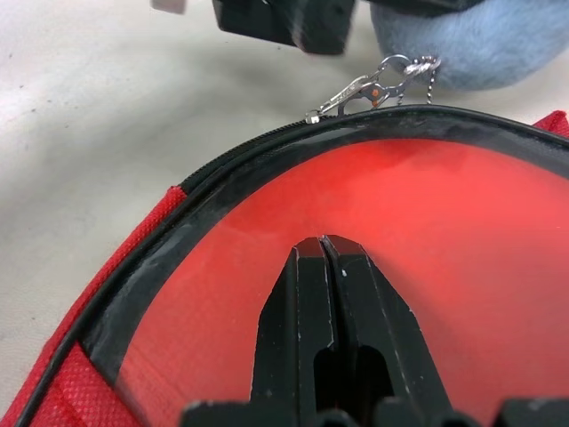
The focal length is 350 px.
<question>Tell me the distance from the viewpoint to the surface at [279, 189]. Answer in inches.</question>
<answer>Close to 4.6 in.</answer>
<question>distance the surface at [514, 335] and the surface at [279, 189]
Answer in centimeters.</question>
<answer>Estimated: 8.0 cm.</answer>
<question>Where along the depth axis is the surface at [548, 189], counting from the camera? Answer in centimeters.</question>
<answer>The depth is 12.0 cm.</answer>
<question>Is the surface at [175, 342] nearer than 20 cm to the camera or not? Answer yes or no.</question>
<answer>yes</answer>
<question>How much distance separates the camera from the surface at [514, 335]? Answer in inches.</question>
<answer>I'd estimate 3.8 in.</answer>
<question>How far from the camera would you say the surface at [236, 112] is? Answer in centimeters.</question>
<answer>It's roughly 16.4 cm from the lens.</answer>
